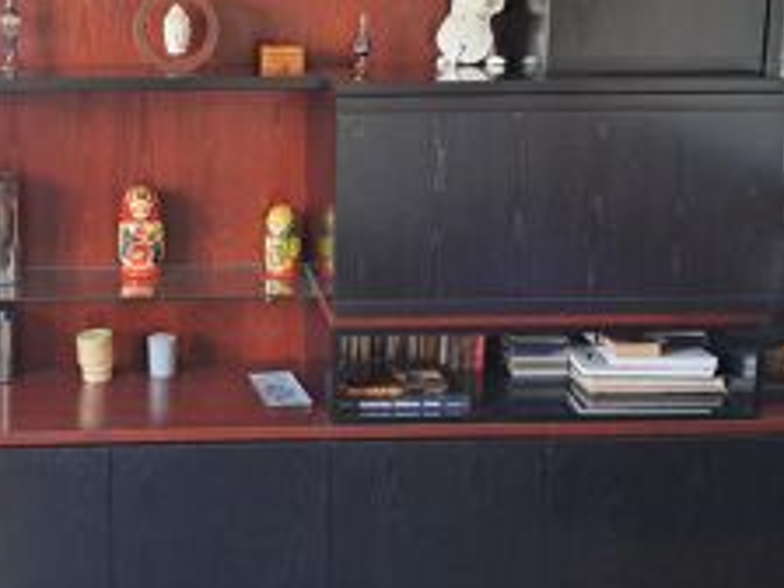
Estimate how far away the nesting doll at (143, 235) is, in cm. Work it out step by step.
Opposite edges: (140, 183), (140, 285)
Physical size ≈ 26.1 cm
Size in pixels = 285 - 183 = 102 px
Focal length ≈ 1210 px
Depth = focal length * physical size / size in pixels = 1210 * 26.1 / 102 = 309.6 cm
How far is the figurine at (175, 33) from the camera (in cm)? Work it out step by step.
Opposite edges: (176, 2), (176, 58)
Physical size ≈ 13.6 cm
Size in pixels = 58 - 2 = 56 px
Depth = focal length * physical size / size in pixels = 1210 * 13.6 / 56 = 293.9 cm
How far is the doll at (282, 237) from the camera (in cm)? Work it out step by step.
Opposite edges: (283, 202), (281, 281)
Physical size ≈ 20.0 cm
Size in pixels = sqrt((283 - 281)^2 + (281 - 202)^2) = 79 px
Depth = focal length * physical size / size in pixels = 1210 * 20.0 / 79 = 306.3 cm
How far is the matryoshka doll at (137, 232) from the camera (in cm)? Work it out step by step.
Opposite edges: (141, 183), (140, 294)
Physical size ≈ 28.2 cm
Size in pixels = sqrt((141 - 140)^2 + (294 - 183)^2) = 111 px
Depth = focal length * physical size / size in pixels = 1210 * 28.2 / 111 = 307.4 cm
